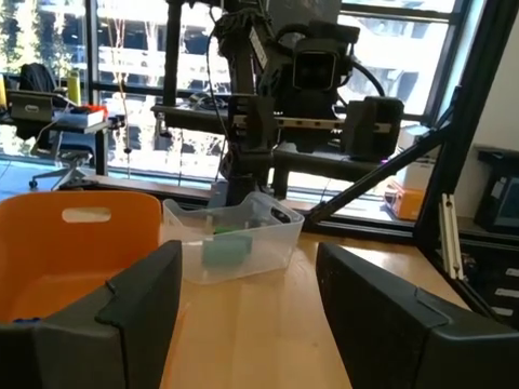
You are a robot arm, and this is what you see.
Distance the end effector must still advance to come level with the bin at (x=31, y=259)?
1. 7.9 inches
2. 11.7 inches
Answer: 2
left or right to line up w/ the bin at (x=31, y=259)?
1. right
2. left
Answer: 2
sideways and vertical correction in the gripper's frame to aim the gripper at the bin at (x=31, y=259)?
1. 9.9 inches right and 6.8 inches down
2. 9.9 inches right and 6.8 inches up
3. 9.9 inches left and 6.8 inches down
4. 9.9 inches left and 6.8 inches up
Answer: 3
